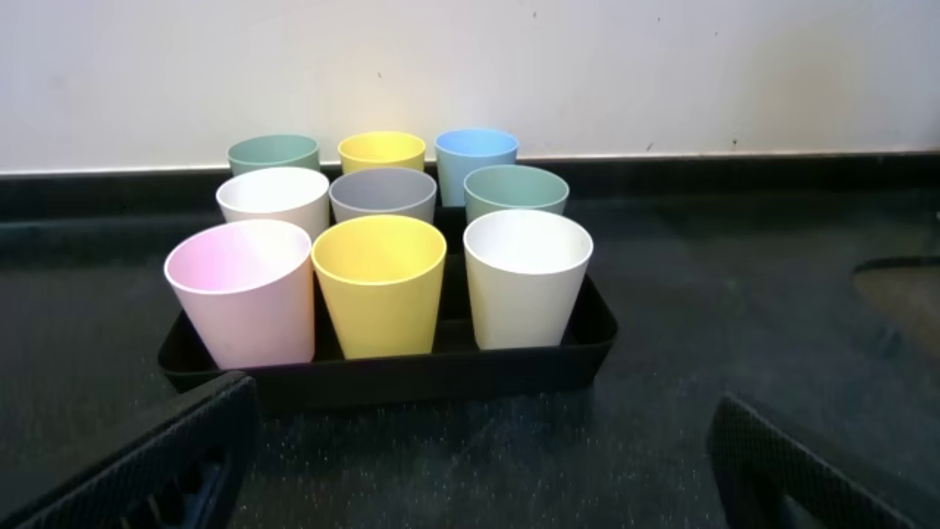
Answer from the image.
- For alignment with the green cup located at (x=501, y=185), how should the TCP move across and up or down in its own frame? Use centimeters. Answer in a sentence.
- To line the gripper up with the green cup located at (x=501, y=185) in its own frame, it should move 1.4 cm to the right and 4.6 cm down.
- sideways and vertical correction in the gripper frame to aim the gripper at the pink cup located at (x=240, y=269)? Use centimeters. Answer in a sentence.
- To line the gripper up with the pink cup located at (x=240, y=269) in its own frame, it should move 15.3 cm to the left and 6.4 cm down.
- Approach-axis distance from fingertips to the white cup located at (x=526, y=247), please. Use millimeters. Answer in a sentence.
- Along the tool axis, the white cup located at (x=526, y=247) sits beyond the tool tip by 234 mm.
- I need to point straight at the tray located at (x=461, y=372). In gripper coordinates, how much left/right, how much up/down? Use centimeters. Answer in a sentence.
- The in-plane displacement from the gripper axis to the tray located at (x=461, y=372) amounts to 0.9 cm to the left and 10.8 cm down.
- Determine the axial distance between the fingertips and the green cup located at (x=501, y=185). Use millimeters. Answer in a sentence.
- Along the tool axis, the green cup located at (x=501, y=185) sits beyond the tool tip by 321 mm.
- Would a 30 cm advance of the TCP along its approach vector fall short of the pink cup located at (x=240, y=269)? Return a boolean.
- false
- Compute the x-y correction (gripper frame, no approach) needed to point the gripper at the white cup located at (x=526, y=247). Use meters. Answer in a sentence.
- The alignment correction needed for the white cup located at (x=526, y=247) in the tool frame is 0.031 m to the right and 0.063 m down.
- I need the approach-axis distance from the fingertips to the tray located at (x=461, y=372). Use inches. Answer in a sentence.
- The gripper's remaining advance to be level with the tray located at (x=461, y=372) is 6.0 in.
